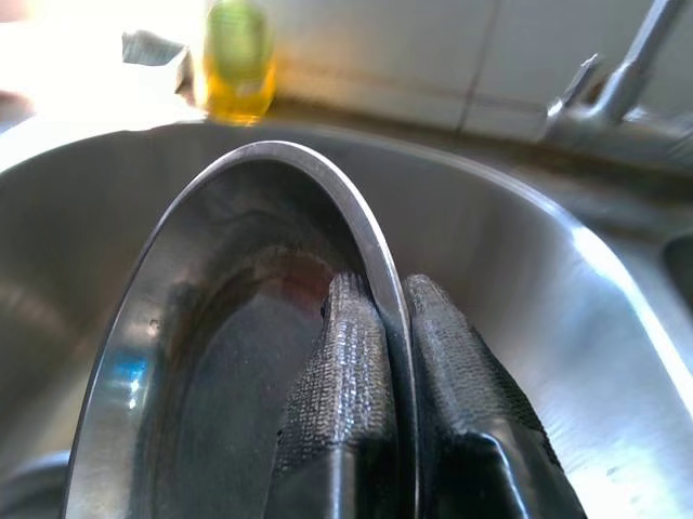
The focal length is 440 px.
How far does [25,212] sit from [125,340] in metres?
0.194

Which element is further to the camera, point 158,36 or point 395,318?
point 158,36

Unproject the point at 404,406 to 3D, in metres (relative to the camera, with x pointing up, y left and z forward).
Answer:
(-0.024, -0.009, 0.069)

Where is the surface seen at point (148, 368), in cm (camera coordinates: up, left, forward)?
(-5.0, 8.7, 19.3)

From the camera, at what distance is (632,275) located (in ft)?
0.992

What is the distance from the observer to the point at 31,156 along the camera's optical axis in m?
0.311

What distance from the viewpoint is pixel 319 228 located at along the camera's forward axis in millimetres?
138

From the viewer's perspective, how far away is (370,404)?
6.0cm

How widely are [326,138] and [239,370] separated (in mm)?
268

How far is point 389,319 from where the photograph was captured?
7.8 cm

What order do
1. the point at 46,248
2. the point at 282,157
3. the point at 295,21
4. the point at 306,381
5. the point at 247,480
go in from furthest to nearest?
the point at 295,21 > the point at 46,248 > the point at 247,480 > the point at 282,157 > the point at 306,381

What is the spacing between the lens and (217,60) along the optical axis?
35.1cm

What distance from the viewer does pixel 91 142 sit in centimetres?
34.3

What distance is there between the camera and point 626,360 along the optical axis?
26.7 cm

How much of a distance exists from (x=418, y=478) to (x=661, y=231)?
37.6 centimetres

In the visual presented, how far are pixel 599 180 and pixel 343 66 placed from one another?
255 millimetres

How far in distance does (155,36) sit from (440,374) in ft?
1.490

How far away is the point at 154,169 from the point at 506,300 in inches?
12.81

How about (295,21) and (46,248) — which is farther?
(295,21)

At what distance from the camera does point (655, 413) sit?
23.8 centimetres

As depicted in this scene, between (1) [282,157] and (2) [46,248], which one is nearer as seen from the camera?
(1) [282,157]

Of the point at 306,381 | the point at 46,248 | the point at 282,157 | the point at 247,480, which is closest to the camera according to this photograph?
the point at 306,381

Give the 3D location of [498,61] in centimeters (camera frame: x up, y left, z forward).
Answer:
(16.9, -13.2, 38.2)
